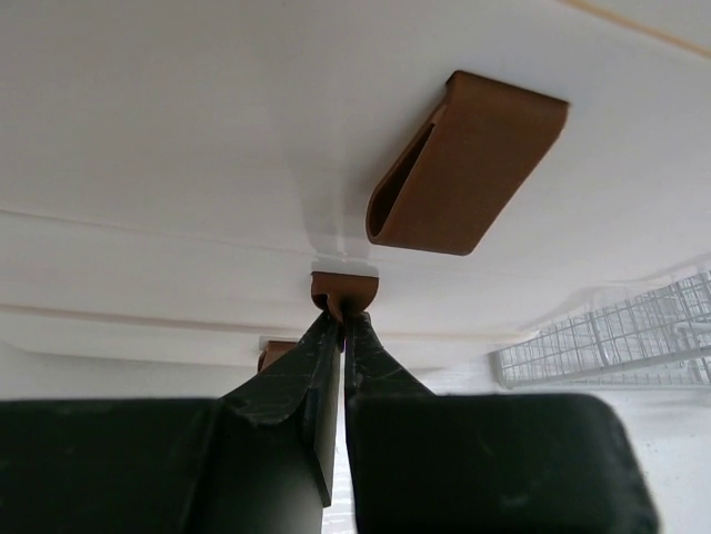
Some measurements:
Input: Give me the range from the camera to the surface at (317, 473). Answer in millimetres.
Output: The camera sees the surface at (317, 473) at a depth of 83 millimetres.
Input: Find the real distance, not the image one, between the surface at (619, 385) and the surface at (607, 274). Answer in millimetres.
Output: The distance separating the surface at (619, 385) and the surface at (607, 274) is roughly 262 millimetres.
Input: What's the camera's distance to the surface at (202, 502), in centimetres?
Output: The estimated depth of the surface at (202, 502) from the camera is 3.6 centimetres.
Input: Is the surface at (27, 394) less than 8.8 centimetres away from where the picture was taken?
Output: no
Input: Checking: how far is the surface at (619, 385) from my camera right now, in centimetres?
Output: Seen from the camera, the surface at (619, 385) lies at a depth of 33.8 centimetres.
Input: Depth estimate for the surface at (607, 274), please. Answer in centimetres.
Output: The surface at (607, 274) is at a depth of 12.9 centimetres.
